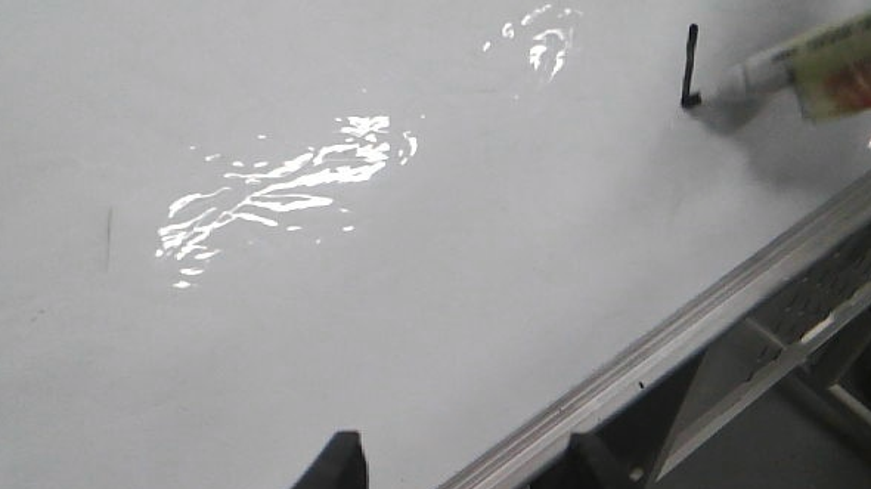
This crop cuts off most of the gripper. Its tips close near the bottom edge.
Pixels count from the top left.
The distance separating the whiteboard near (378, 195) from the fingertips is 13.3 centimeters.
